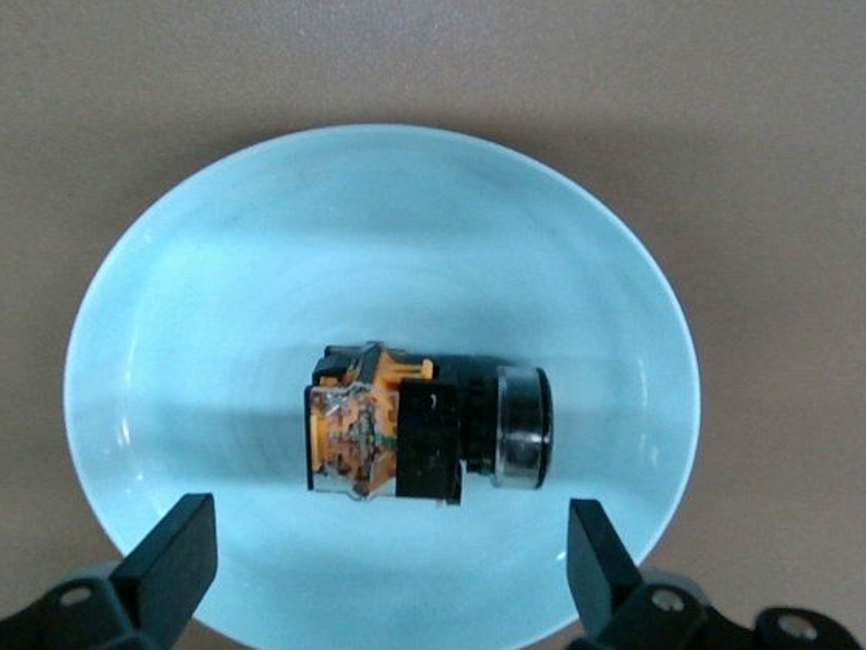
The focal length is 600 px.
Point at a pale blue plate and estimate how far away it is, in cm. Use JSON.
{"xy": [168, 276], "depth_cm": 17.0}
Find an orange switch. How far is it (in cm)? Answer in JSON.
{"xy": [426, 428], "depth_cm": 16.6}
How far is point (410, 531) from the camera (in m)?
0.21
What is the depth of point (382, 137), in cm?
15.5
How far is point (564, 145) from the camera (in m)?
0.17
